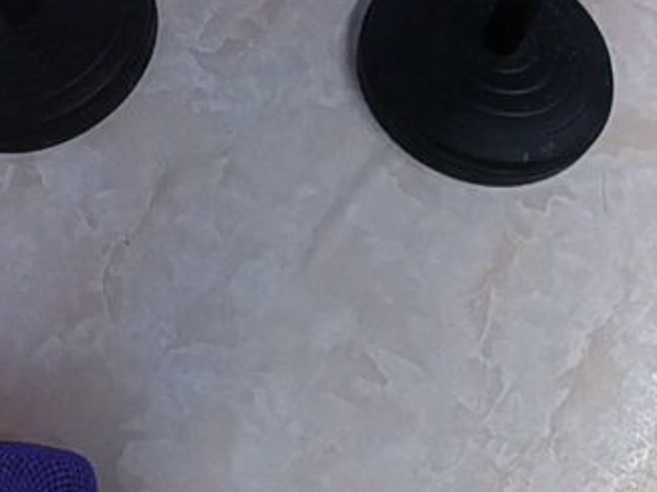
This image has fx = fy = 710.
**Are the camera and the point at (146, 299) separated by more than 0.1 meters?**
yep

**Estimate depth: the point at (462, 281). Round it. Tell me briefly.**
Around 0.27 meters.

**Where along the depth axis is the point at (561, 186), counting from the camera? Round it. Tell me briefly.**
0.28 meters or so.

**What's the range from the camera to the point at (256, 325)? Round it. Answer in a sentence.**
I'd estimate 0.26 meters.

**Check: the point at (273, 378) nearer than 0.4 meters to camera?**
yep

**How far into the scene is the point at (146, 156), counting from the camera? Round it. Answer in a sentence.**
It's roughly 0.27 meters from the lens.

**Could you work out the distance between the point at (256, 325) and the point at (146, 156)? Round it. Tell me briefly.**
Around 0.08 meters.

